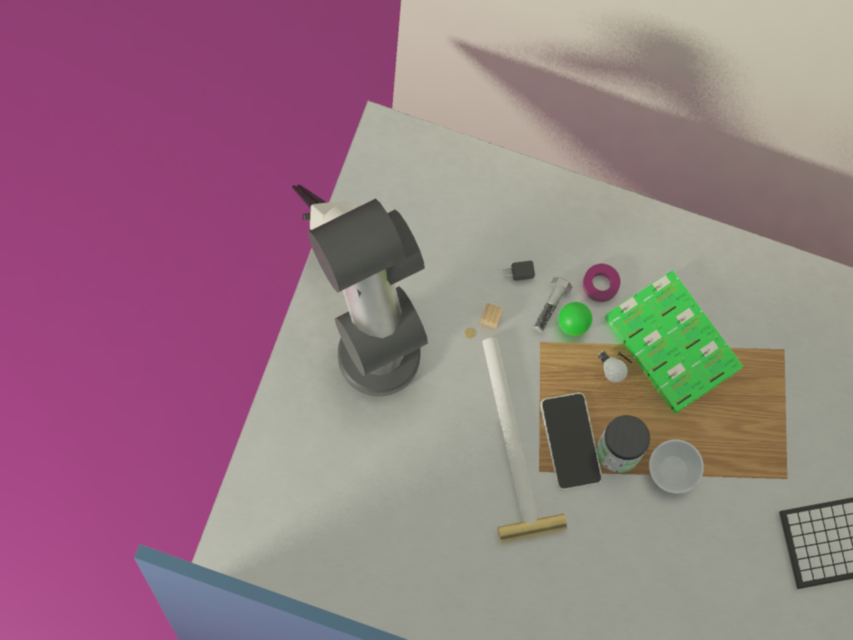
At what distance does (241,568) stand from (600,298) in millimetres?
742

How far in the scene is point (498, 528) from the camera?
3.554 m

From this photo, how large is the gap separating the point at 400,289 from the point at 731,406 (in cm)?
60.8

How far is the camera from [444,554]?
11.688 ft

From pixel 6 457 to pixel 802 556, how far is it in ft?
5.186

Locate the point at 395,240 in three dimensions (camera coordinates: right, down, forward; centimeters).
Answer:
(-4.6, -11.8, 326.9)

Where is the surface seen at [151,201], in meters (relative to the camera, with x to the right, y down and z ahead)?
(-0.551, -0.237, 4.395)

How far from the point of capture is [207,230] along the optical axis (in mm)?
4384

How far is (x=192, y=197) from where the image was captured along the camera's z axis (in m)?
4.400

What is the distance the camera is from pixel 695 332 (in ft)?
11.982

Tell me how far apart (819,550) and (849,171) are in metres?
0.708

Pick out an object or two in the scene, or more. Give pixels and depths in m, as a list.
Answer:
- bowl (676,466): 3.612 m
- bulb (613,367): 3.617 m

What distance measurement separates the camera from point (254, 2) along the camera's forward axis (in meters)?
4.516

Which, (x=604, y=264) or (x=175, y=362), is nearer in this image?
(x=604, y=264)

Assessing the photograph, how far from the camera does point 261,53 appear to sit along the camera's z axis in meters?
4.487

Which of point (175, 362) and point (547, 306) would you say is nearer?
point (547, 306)

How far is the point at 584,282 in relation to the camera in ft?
12.048
